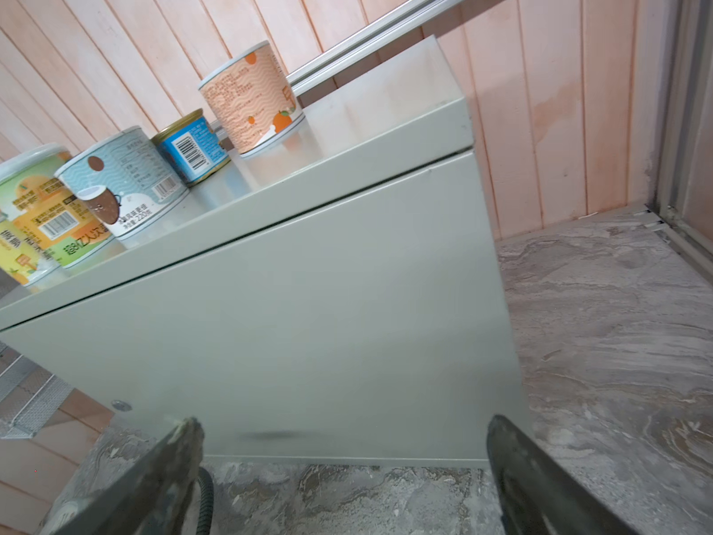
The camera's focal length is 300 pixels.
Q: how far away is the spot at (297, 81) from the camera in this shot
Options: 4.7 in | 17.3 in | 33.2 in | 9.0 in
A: 17.3 in
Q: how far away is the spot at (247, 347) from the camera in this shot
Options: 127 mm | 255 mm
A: 255 mm
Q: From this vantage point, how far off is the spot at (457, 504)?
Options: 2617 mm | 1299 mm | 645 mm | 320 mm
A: 320 mm
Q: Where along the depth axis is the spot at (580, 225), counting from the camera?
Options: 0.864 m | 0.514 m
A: 0.514 m
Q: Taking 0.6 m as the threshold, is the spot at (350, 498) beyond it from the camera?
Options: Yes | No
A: No
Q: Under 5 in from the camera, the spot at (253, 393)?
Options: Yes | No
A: No
